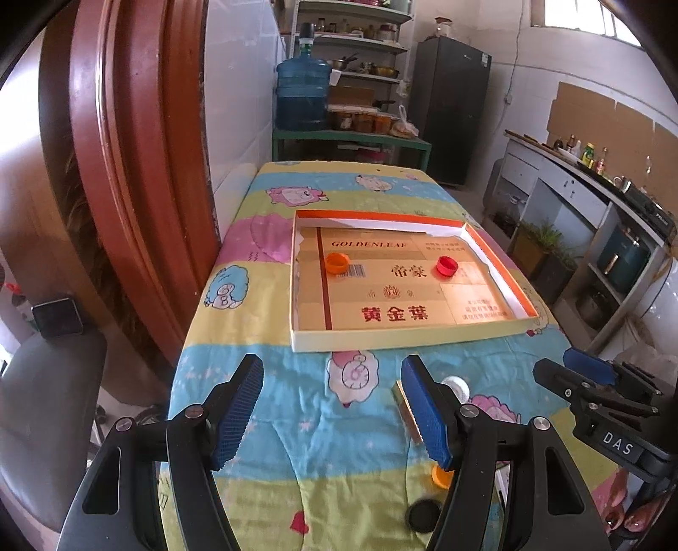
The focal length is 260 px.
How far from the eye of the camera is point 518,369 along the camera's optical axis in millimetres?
236

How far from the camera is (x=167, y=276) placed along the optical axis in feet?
0.940

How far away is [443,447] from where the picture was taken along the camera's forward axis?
2.42 inches

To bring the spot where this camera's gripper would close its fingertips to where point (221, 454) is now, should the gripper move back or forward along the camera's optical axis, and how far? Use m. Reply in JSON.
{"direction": "back", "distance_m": 0.069}

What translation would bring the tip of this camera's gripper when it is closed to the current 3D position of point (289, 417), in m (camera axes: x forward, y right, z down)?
(0.063, -0.036, 0.068)

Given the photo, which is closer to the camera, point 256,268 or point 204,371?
point 204,371

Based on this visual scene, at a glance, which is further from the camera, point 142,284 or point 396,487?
point 142,284

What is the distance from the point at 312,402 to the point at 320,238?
0.800 ft

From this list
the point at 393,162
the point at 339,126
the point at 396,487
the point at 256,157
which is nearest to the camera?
the point at 396,487

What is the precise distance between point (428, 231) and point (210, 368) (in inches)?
15.20

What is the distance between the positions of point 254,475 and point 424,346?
0.200m

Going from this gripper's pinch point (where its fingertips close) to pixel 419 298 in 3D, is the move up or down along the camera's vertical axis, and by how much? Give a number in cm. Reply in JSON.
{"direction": "up", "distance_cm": 2.5}

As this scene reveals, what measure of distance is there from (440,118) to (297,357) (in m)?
2.389

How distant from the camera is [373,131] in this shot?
1.171 metres

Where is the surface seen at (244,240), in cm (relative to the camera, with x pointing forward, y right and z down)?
(36.9, -13.3, -7.4)

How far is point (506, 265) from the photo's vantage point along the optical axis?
39.1 centimetres

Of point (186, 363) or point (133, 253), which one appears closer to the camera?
point (186, 363)

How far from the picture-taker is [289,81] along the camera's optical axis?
3.002 feet

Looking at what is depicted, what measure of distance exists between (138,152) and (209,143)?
11.9 centimetres

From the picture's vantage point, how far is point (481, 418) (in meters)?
0.066

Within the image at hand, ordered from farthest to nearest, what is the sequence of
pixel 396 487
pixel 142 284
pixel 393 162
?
pixel 393 162
pixel 142 284
pixel 396 487

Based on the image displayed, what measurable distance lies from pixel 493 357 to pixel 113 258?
19.15 inches

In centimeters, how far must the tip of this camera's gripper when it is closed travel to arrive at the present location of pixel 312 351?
11.1

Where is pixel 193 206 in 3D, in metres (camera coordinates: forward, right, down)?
(0.262, -0.164, -0.099)

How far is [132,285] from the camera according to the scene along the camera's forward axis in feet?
0.936

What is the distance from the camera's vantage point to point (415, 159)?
82.62 inches

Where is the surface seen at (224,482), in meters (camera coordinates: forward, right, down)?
(0.145, -0.083, 0.144)
